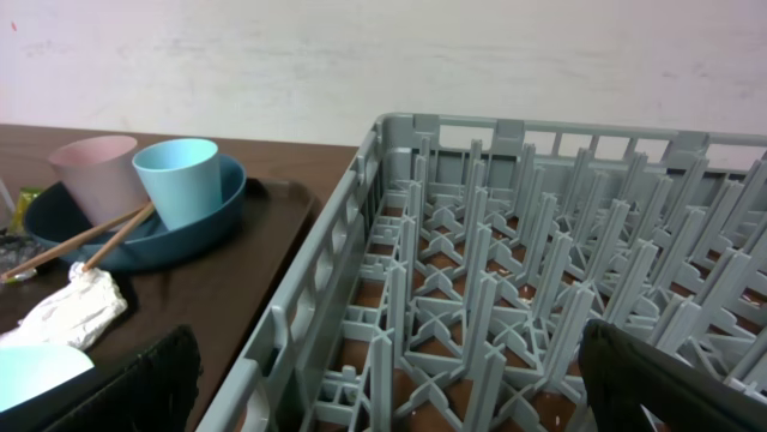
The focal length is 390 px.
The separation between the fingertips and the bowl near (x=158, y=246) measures 31.2 centimeters.
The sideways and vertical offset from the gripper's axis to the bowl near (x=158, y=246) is 19.5 centimeters left and 9.5 centimeters down.
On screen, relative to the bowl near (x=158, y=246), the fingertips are lower.
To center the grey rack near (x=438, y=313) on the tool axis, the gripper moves 4.4 centimeters right and 12.7 centimeters down.
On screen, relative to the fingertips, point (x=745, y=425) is lower.
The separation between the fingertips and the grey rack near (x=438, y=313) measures 22.0 centimeters.
